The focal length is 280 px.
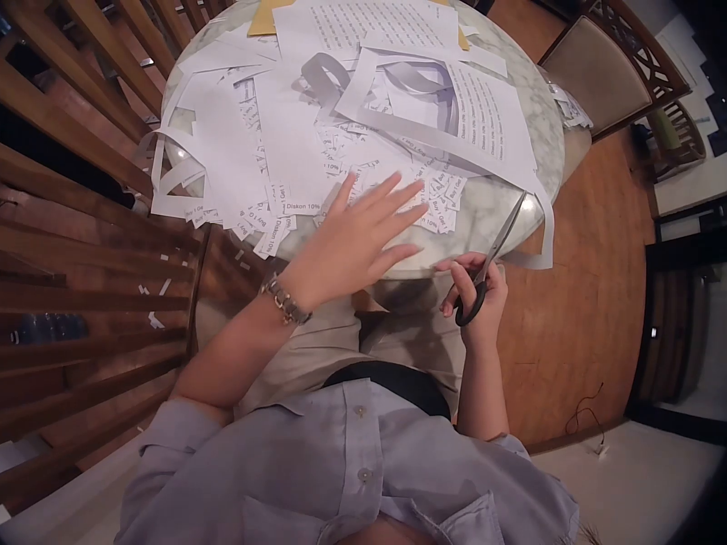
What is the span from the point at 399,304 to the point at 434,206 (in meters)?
0.168

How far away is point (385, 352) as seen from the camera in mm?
414

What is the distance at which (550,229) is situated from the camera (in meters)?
0.345

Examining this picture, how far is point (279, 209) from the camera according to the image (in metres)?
0.285

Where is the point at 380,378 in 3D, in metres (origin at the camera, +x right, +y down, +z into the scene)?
(0.023, 0.132, 0.332)

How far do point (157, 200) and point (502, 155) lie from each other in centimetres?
46.4

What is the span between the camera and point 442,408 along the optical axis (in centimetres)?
33.3

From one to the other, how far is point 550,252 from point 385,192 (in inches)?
11.86

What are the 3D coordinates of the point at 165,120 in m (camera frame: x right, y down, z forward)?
(-0.275, -0.218, 0.277)

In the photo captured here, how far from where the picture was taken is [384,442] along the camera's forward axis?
0.217 meters

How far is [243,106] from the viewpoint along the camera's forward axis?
0.287m

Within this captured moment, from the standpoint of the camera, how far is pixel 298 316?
22.2cm

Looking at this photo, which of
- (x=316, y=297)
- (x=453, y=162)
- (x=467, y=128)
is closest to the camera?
(x=316, y=297)

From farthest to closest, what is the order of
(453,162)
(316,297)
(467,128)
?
1. (453,162)
2. (467,128)
3. (316,297)

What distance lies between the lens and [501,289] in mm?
265

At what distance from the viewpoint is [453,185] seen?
31.0 centimetres

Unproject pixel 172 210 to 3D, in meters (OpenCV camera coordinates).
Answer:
(-0.238, -0.079, 0.285)

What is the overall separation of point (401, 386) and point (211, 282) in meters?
0.866

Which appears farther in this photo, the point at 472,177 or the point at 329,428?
the point at 472,177

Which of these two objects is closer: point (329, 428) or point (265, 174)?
point (329, 428)

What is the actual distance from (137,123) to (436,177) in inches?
26.91

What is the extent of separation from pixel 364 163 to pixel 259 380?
319mm
